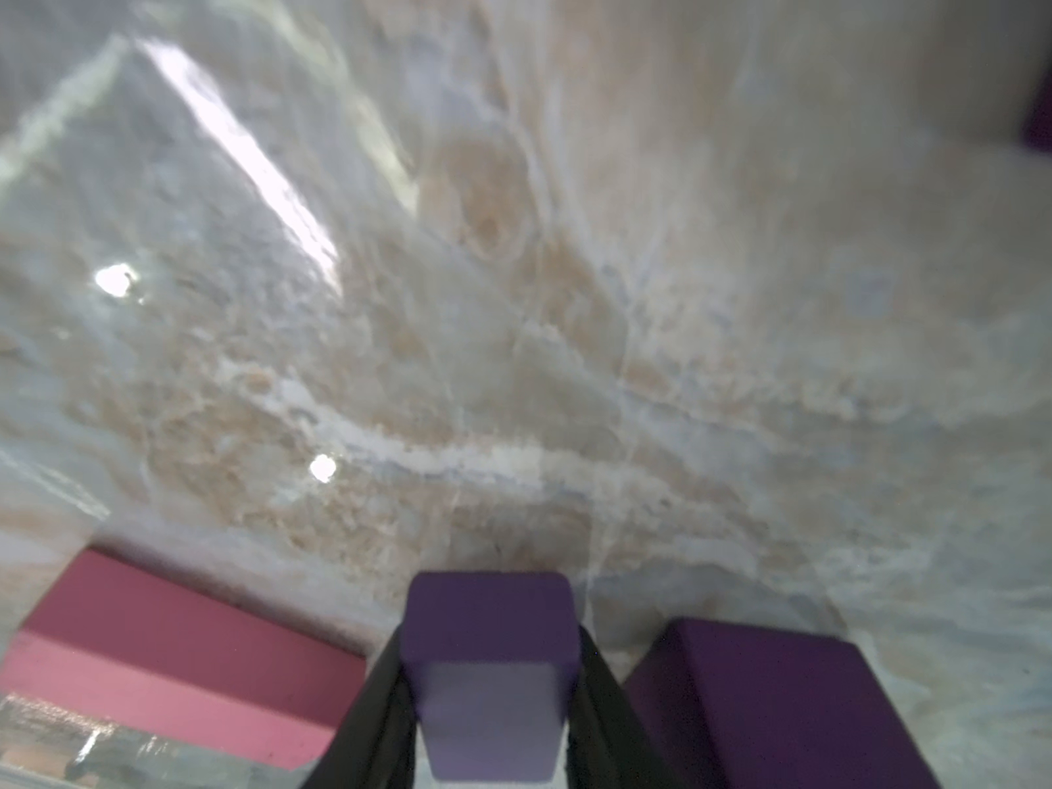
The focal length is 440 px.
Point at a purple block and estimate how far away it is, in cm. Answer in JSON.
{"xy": [492, 645], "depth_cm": 7.2}
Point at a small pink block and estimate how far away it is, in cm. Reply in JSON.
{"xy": [137, 653], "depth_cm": 7.6}
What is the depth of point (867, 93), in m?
0.04
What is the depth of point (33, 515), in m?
0.08
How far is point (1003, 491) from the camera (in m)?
0.07
